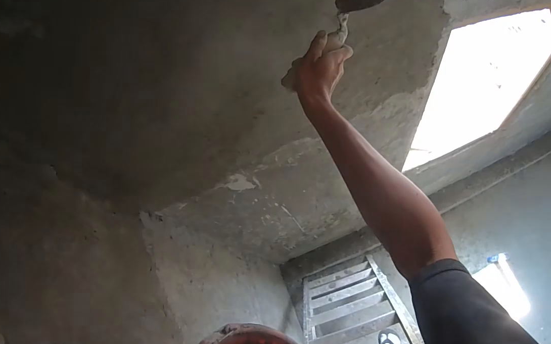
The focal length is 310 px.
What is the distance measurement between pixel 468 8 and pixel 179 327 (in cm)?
118.1

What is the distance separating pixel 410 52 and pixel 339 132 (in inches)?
18.29

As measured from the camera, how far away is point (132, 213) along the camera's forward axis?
822 mm

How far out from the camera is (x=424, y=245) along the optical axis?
1.010 ft

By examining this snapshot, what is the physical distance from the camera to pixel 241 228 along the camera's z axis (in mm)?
1430

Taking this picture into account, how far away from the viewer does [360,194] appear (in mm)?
386

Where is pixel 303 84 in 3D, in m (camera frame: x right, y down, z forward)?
(0.037, -0.124, 0.431)

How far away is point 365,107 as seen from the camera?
88.0 centimetres

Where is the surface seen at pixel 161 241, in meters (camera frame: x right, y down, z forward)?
(-0.372, 0.215, 0.938)

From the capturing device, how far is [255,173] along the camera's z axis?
1.02 m

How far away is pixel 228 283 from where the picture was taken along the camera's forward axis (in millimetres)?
1343

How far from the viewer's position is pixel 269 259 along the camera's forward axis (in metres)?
2.23

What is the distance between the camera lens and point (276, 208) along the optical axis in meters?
1.37

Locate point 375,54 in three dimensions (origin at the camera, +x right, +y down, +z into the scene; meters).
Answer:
(0.224, -0.279, 0.666)

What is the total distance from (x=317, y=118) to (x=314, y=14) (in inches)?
8.95
